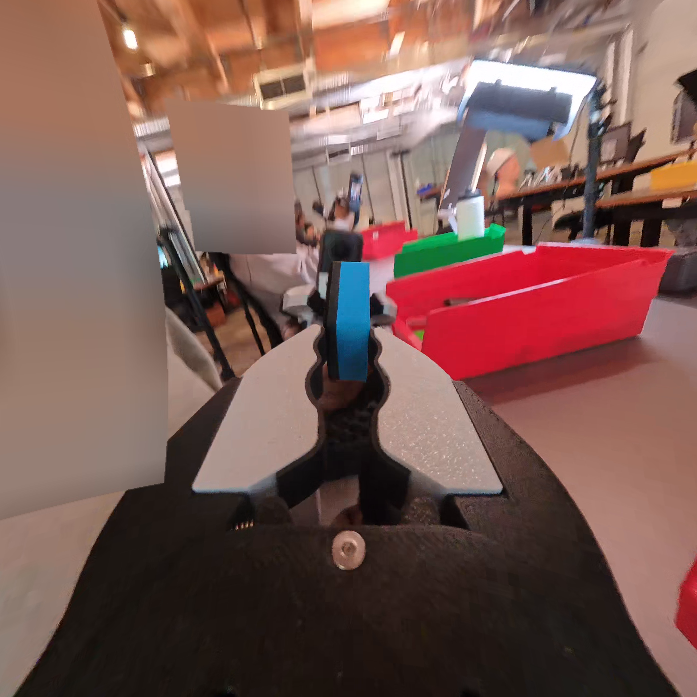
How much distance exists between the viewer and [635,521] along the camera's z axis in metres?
0.184

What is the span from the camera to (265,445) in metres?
0.072

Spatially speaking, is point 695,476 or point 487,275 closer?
point 695,476

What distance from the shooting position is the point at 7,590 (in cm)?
11.6

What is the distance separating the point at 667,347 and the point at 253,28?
17.440 feet

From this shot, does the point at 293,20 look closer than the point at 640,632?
No

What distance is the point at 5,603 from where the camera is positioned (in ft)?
0.376

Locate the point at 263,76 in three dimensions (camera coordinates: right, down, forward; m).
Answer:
(-1.070, -3.421, 3.677)

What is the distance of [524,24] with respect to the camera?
396.9 centimetres

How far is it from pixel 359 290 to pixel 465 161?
1281mm

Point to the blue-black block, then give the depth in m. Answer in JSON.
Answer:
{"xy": [350, 324], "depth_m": 0.129}

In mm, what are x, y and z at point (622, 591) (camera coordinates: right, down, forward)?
(146, 130, 156)

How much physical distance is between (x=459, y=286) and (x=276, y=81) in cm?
474.5

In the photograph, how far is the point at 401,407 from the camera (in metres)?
0.084

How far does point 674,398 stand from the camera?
0.266 m

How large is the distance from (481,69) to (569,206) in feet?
11.554

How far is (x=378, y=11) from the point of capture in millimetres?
3699
